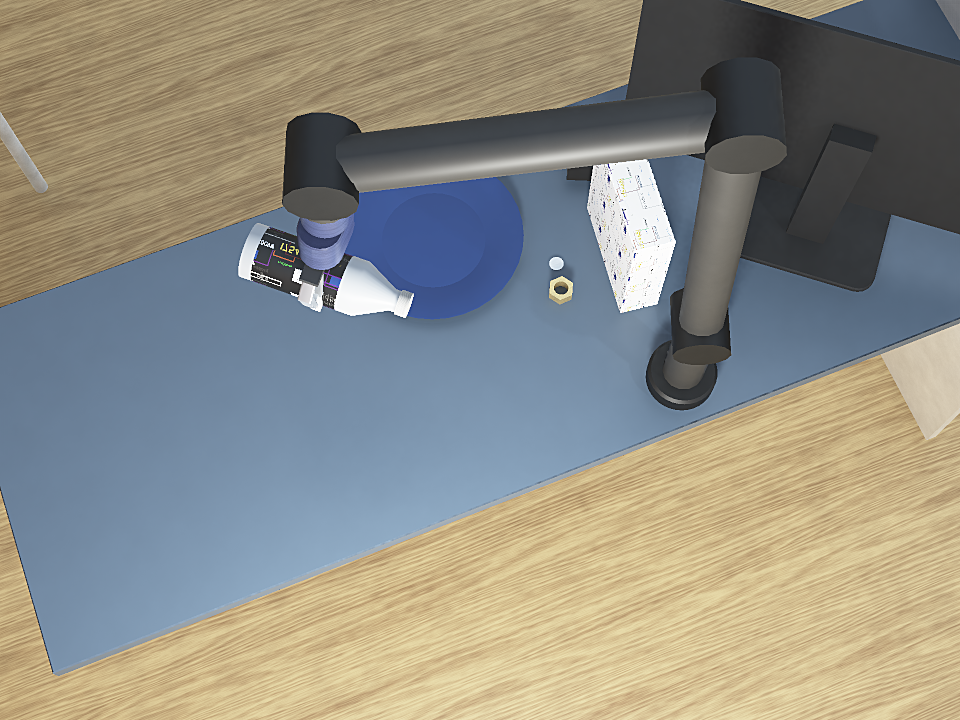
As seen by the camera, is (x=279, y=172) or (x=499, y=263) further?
(x=279, y=172)

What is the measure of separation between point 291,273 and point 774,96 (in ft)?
1.963

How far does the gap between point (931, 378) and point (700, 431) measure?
0.453m

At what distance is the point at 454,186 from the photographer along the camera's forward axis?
201.4 centimetres

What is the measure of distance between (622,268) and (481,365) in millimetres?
240

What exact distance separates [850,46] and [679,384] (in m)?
0.504

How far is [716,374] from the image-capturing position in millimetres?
1886

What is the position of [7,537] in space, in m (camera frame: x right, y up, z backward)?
(-0.923, -0.347, -2.697)

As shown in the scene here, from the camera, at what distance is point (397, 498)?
6.110ft

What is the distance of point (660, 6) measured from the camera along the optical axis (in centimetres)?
163.7

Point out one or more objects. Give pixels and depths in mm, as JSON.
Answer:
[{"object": "plate", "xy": [441, 242], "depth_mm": 1988}, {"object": "monitor", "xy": [837, 130], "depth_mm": 1735}]

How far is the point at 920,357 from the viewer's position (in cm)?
264.1

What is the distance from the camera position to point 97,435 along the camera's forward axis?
74.63 inches

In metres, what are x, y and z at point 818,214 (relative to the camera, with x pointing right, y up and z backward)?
(0.467, 0.201, -1.905)

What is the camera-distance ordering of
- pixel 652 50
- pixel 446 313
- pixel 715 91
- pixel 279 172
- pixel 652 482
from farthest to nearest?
1. pixel 279 172
2. pixel 652 482
3. pixel 446 313
4. pixel 652 50
5. pixel 715 91

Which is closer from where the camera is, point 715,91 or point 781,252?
point 715,91

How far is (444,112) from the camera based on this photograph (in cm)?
301.7

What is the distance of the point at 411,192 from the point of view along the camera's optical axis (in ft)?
6.607
